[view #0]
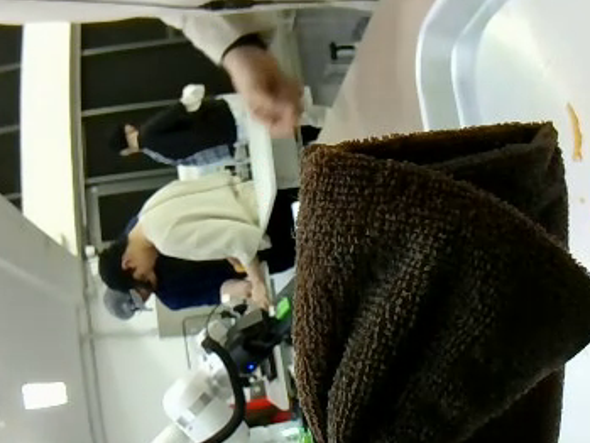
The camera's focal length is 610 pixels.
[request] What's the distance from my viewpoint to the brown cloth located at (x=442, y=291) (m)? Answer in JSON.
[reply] {"result_m": 0.112}
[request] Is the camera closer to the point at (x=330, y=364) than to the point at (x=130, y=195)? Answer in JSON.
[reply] {"result": true}
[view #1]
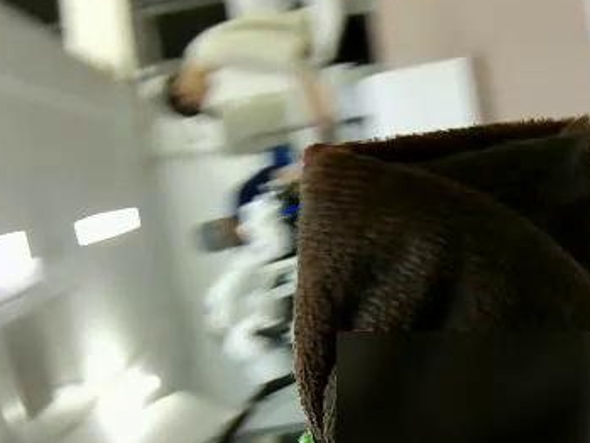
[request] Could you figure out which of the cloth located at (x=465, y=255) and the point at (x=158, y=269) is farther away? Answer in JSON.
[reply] {"result": "point at (x=158, y=269)"}
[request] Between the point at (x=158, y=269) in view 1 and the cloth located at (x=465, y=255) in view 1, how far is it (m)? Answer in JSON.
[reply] {"result_m": 5.438}
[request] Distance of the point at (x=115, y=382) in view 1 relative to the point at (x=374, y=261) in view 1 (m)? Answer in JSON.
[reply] {"result_m": 4.105}
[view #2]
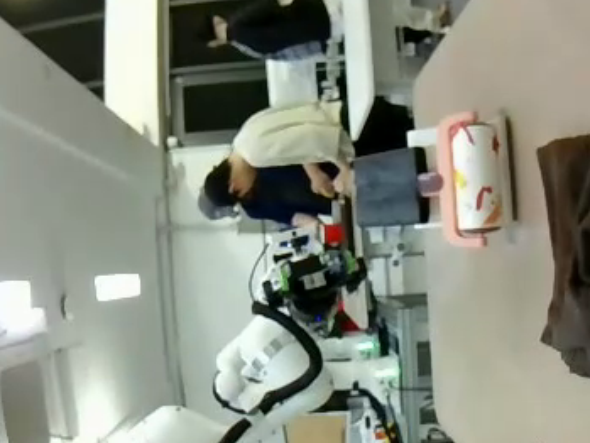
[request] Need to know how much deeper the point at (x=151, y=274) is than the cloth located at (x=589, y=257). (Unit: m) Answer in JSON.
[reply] {"result_m": 4.928}
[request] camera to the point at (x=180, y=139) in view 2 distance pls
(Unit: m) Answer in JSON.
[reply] {"result_m": 6.166}
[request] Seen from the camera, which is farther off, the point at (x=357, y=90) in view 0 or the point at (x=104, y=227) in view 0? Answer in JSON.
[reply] {"result": "point at (x=104, y=227) in view 0"}
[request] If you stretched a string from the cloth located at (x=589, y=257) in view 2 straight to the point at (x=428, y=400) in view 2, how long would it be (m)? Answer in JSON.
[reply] {"result_m": 2.014}
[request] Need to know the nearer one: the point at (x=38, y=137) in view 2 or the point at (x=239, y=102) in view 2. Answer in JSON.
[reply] {"result": "point at (x=38, y=137) in view 2"}
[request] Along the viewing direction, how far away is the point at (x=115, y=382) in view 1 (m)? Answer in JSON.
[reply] {"result_m": 3.902}
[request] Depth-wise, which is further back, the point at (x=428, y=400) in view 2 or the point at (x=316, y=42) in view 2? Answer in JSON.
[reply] {"result": "point at (x=316, y=42) in view 2"}
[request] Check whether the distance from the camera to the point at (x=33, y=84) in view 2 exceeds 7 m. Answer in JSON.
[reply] {"result": false}
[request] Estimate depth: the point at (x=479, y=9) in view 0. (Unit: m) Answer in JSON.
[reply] {"result_m": 0.412}
